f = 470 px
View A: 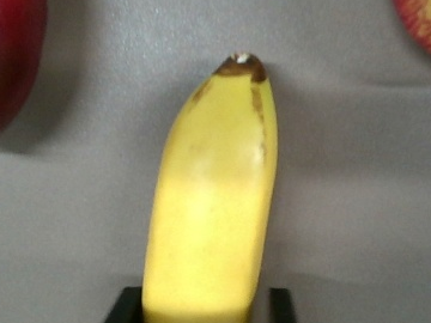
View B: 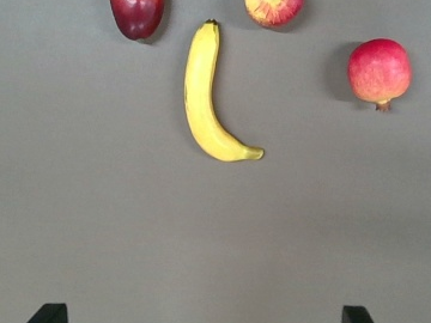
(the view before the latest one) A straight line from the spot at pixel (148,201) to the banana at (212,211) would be forty-two millimetres long.
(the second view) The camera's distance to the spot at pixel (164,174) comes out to six hundred fifty-eight millimetres.
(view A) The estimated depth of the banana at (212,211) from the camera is one hundred thirty-six millimetres.
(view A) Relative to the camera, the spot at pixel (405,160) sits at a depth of one hundred fifty-seven millimetres.
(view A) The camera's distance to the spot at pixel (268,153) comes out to one hundred thirty-six millimetres.
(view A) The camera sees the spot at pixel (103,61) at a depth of one hundred sixty-four millimetres.
